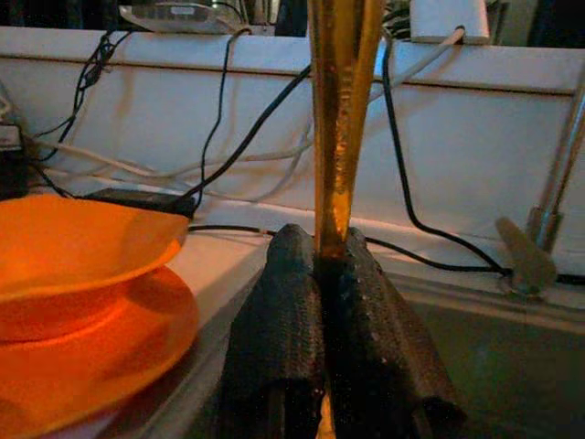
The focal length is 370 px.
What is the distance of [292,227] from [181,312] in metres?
0.200

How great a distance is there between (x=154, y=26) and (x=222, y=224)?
25.3cm

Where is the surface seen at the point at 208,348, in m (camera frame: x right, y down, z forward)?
(-0.055, 0.089, 0.244)

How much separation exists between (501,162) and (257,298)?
1.330ft

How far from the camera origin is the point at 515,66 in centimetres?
34.9

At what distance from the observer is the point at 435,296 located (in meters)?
0.360

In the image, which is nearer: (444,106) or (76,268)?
(76,268)

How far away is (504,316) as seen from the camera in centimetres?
33.9

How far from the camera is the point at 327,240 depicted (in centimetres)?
7.5

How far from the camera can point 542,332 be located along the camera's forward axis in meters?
0.331

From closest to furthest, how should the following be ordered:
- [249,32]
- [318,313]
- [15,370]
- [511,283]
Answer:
[318,313] → [15,370] → [511,283] → [249,32]

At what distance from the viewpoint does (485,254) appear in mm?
396

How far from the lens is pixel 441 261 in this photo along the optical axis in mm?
419

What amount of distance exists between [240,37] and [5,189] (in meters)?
0.401

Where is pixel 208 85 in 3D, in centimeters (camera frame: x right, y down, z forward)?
(-10.3, -16.4, 45.6)

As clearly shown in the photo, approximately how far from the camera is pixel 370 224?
1.455ft

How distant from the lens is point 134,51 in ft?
1.521

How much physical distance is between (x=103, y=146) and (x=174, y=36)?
0.641 ft

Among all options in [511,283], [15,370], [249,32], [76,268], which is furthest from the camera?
[249,32]

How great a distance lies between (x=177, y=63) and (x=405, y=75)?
0.918 feet

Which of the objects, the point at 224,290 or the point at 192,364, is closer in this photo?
the point at 192,364

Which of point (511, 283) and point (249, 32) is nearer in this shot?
point (511, 283)

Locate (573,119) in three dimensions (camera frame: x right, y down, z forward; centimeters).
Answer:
(25.6, -8.8, 32.5)
